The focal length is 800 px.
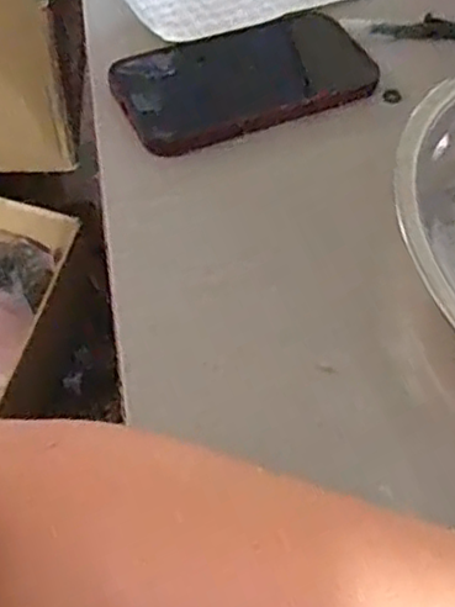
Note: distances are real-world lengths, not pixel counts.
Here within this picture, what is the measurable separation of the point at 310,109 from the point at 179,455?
0.899ft

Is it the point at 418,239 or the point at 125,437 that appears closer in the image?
the point at 125,437

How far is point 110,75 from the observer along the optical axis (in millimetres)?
489

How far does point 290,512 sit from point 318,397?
119mm

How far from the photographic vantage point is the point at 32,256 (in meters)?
0.88

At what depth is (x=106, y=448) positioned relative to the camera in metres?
0.29

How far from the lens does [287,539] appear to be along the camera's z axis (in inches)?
10.34

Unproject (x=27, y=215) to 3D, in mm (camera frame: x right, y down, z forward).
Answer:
(-218, -98, 872)

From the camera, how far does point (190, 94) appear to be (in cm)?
48.0

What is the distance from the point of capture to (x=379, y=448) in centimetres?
37.9

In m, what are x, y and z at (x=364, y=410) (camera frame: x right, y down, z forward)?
(0.064, 0.049, 0.385)

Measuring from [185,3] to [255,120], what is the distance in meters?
0.12

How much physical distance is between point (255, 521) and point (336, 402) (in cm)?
12.6

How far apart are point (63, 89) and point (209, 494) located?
640 mm

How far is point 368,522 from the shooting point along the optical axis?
0.27 m

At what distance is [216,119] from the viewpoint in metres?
0.47

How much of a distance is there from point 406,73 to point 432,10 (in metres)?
0.07

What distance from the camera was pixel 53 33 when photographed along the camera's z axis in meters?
0.77

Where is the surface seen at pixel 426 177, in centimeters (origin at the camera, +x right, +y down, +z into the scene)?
(10.5, -6.7, 41.9)

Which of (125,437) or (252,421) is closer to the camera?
(125,437)
